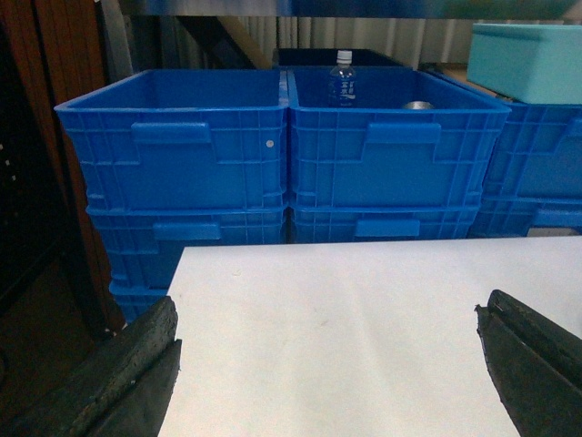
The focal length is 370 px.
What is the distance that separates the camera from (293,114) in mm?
511

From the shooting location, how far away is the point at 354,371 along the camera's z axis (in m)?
0.383

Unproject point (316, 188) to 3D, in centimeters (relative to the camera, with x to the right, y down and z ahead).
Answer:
(2.6, -5.9, 56.7)

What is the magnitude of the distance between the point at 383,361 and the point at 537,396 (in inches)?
13.26

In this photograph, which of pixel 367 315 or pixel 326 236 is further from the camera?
pixel 326 236

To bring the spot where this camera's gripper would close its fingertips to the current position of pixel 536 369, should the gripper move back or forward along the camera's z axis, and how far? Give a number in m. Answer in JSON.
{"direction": "back", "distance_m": 0.023}

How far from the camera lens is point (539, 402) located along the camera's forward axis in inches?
3.04

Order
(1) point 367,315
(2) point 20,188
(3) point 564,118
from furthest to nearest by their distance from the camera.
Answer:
(2) point 20,188
(3) point 564,118
(1) point 367,315

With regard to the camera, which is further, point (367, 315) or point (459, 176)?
point (459, 176)

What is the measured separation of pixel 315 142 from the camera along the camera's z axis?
0.530 meters

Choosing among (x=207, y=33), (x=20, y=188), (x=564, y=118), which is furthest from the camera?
(x=207, y=33)

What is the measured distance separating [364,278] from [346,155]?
7.09 inches

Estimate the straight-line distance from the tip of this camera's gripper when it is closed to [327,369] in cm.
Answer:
31.2

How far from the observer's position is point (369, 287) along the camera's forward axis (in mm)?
503

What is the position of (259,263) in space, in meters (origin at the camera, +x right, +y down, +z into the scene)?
(-0.059, 0.054, 0.545)

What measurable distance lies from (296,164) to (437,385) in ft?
1.144

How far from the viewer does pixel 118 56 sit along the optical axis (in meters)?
0.755

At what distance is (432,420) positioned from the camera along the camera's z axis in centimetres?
33.6

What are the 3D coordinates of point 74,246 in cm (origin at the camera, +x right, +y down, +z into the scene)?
(-60.3, 5.1, 98.1)

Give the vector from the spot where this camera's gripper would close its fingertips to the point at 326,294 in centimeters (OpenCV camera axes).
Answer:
(2.7, 6.7, 38.9)

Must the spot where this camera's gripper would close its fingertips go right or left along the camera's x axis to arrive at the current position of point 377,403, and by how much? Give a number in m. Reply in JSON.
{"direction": "right", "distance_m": 0.066}

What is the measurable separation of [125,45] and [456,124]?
2.163ft

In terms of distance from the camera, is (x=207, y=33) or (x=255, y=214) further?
(x=207, y=33)

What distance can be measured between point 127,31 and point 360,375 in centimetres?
78.7

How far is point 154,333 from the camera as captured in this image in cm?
8.9

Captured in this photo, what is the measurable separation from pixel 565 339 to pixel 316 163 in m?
0.480

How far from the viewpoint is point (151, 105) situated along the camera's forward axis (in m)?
0.818
